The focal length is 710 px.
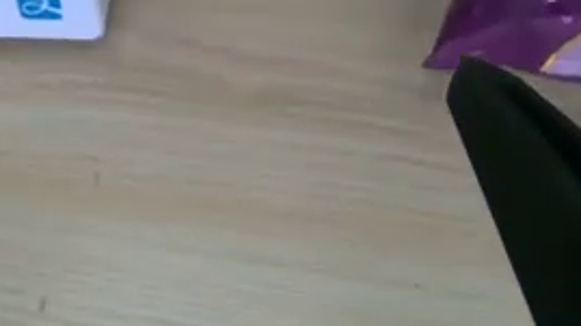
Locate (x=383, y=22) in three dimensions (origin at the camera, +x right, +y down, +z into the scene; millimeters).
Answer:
(37, -59, 306)

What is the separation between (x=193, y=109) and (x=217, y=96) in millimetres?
11

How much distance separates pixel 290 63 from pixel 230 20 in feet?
0.108

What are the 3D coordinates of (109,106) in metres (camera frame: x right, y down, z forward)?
(-0.071, -0.022, 0.271)

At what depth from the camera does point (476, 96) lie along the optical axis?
12.2cm

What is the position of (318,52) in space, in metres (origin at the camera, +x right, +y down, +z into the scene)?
(0.010, -0.045, 0.295)

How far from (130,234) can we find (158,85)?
0.210 feet

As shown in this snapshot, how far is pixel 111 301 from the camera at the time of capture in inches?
9.35

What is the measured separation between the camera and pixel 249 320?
9.50 inches

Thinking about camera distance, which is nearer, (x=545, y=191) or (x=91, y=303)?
(x=545, y=191)

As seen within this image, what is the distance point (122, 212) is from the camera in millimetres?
252

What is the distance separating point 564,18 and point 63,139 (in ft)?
0.601

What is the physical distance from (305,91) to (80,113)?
3.49 inches

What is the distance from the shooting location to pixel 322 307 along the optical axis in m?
0.247

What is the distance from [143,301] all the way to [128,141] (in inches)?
2.45

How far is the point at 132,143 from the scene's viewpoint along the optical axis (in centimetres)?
26.5

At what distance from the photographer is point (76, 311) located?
23.4cm

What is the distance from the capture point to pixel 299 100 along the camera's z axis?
28.3cm

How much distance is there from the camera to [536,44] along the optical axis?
10.70 inches
